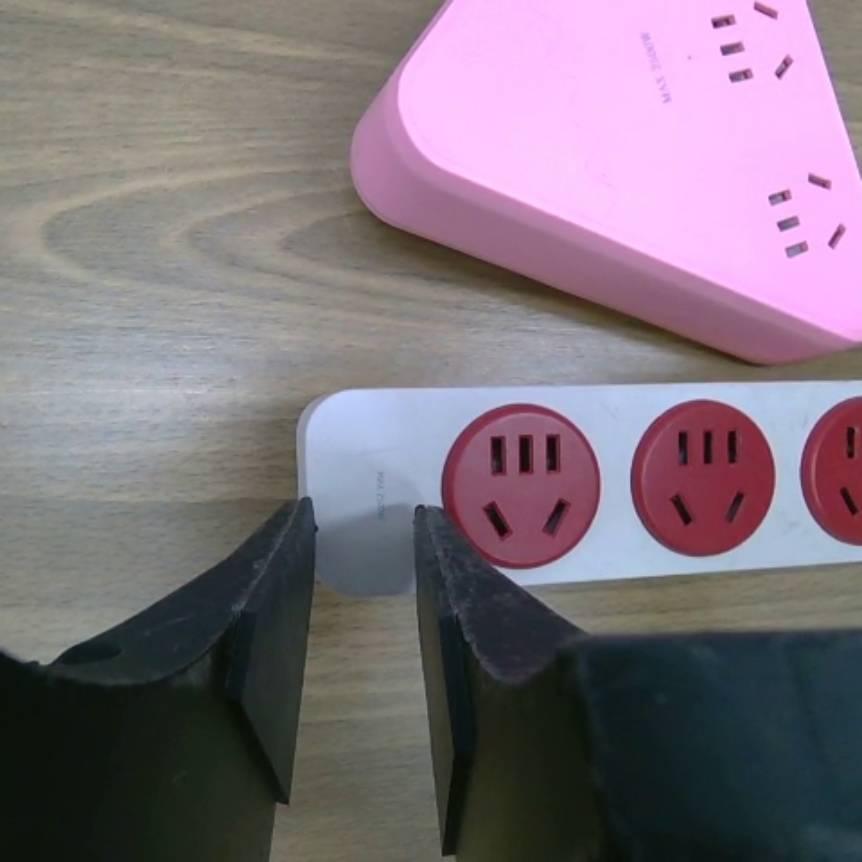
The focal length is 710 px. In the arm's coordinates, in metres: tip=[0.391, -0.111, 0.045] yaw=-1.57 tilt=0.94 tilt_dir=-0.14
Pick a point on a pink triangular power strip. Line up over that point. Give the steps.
Pink triangular power strip: at (624, 162)
Where the gripper would land: (365, 516)
Gap right in the picture: about 0.053 m
Gap up in the picture: about 0.074 m
Picture right, in the arm's axes = (cos(yaw), sin(yaw)) = (cos(-1.57), sin(-1.57)) = (0.001, -1.000)
Picture up, in the arm's axes = (-sin(yaw), cos(yaw)) = (1.000, 0.001)
Move = gap right * picture right + gap up * picture up = 0.053 * (0.001, -1.000) + 0.074 * (1.000, 0.001) = (0.074, -0.053) m
Target = tip + move = (0.391, -0.111) + (0.074, -0.053) = (0.465, -0.164) m
Length of the move = sqrt(0.074^2 + (-0.053)^2) = 0.091 m
Already lined up (within 0.02 m)? 0.091 >= 0.02, so no
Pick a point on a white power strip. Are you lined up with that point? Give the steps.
White power strip: at (821, 539)
Where the gripper would land: (365, 516)
Gap right in the picture: about 0.115 m
Gap up in the picture: about -0.009 m
Picture right, in the arm's axes = (cos(yaw), sin(yaw)) = (cos(-1.57), sin(-1.57)) = (0.001, -1.000)
Picture up, in the arm's axes = (-sin(yaw), cos(yaw)) = (1.000, 0.001)
Move = gap right * picture right + gap up * picture up = 0.115 * (0.001, -1.000) + (-0.009) * (1.000, 0.001) = (-0.009, -0.115) m
Target = tip + move = (0.391, -0.111) + (-0.009, -0.115) = (0.382, -0.226) m
Length of the move = sqrt((-0.009)^2 + (-0.115)^2) = 0.115 m
Lined up (within 0.02 m)? 0.115 >= 0.02, so no
